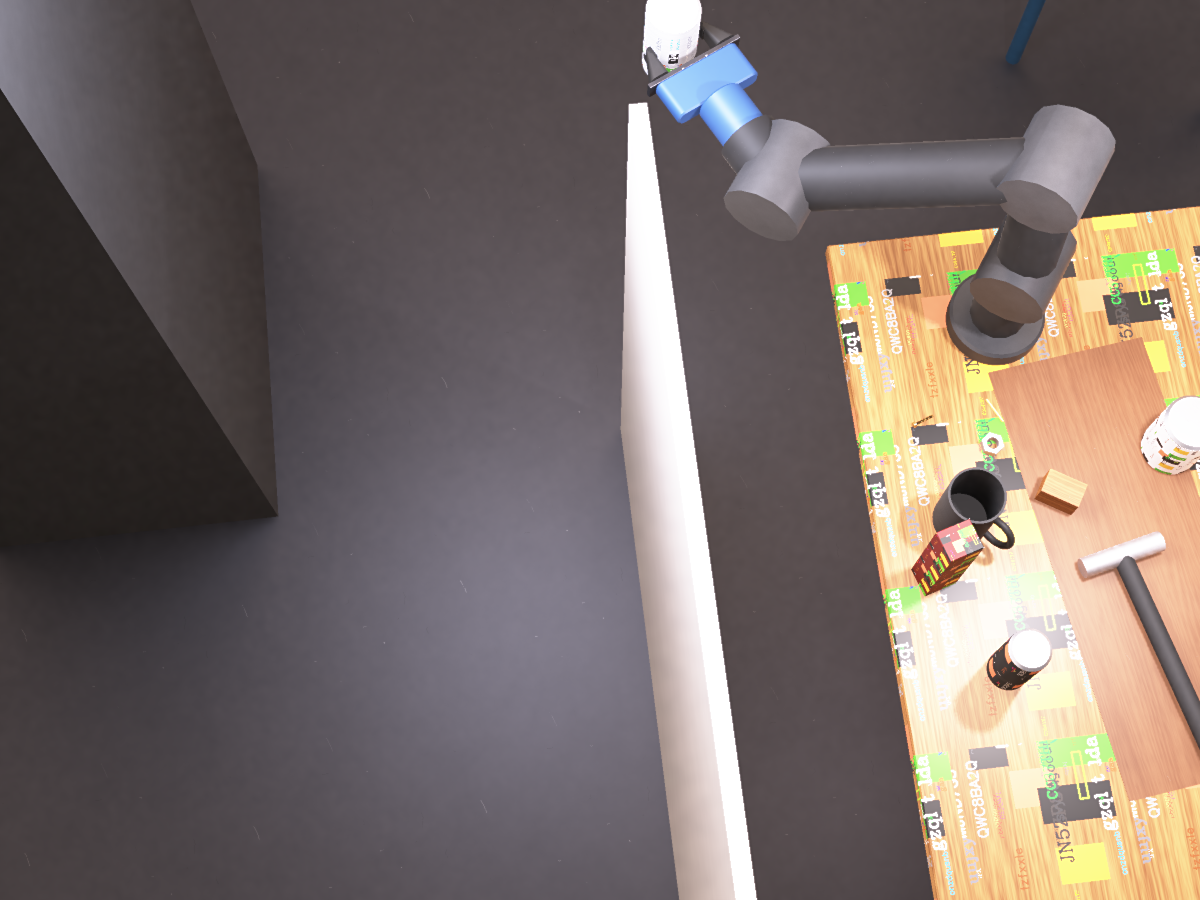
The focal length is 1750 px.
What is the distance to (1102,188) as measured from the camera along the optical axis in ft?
10.595

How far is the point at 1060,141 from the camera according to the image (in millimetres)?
1923

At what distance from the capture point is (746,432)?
308.4 centimetres

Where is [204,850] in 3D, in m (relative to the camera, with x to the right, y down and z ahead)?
(-0.647, 0.655, 2.864)

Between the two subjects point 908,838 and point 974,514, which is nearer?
point 974,514

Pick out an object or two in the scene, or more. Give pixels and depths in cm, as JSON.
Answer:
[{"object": "block", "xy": [1061, 491], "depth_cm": 225.4}]

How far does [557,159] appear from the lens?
3251 millimetres

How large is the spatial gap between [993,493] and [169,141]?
1216mm

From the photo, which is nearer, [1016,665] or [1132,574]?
[1016,665]

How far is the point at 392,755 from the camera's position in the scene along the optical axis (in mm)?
2911

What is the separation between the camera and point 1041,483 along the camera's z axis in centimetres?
228.9

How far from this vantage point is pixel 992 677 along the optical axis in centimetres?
219.9

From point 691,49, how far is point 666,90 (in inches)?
2.69

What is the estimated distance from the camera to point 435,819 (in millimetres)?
2878

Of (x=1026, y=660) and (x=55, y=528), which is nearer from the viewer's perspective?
(x=1026, y=660)

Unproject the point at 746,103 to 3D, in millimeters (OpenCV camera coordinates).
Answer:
(174, -411, 2074)

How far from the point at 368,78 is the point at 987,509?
159.9 centimetres

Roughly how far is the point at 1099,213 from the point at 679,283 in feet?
2.576
